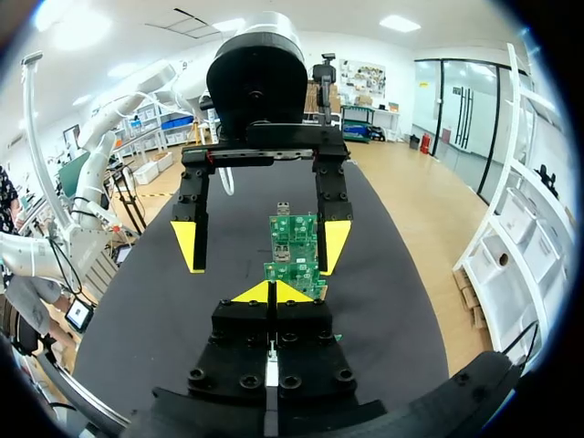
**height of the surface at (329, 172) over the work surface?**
23.6cm

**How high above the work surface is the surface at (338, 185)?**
22.9cm

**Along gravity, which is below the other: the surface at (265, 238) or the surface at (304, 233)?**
The surface at (265, 238)

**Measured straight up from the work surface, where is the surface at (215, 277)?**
0.0cm

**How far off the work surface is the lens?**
29.8cm

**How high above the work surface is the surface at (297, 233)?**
11.8cm

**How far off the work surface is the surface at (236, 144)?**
25.4cm

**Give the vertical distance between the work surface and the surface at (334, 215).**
21.8cm

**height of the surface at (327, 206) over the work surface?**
22.2cm

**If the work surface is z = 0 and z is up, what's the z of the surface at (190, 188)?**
23.3cm

